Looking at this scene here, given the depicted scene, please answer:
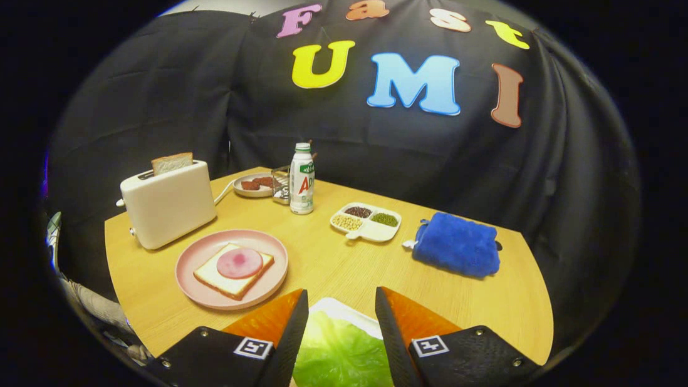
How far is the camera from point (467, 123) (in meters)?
0.52

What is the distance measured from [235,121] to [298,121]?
1.386 feet

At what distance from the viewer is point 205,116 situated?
0.90 metres

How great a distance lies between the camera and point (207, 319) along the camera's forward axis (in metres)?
0.17

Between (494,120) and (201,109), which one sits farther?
(201,109)

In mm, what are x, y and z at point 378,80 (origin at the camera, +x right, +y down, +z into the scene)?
(112, -429, 571)

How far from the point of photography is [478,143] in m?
0.53

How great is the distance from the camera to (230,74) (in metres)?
0.72

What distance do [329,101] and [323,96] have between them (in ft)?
0.12

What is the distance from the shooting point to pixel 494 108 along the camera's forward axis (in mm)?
464

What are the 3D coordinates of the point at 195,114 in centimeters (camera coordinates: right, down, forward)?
(-82.7, -53.4, 84.9)

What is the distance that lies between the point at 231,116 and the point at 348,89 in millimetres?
662

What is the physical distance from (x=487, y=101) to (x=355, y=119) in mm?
460

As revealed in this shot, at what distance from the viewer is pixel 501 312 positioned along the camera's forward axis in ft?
0.62

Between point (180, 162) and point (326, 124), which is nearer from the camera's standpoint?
point (180, 162)

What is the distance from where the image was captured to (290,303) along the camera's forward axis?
0.10m

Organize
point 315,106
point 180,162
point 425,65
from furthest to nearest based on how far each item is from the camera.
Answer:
1. point 315,106
2. point 425,65
3. point 180,162

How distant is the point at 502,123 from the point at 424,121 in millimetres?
274

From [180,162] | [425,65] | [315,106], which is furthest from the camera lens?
[315,106]

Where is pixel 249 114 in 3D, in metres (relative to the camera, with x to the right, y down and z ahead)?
(-0.452, -0.444, 0.848)

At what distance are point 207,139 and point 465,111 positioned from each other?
124.4cm

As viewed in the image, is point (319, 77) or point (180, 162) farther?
point (319, 77)

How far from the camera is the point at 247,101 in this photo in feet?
2.66
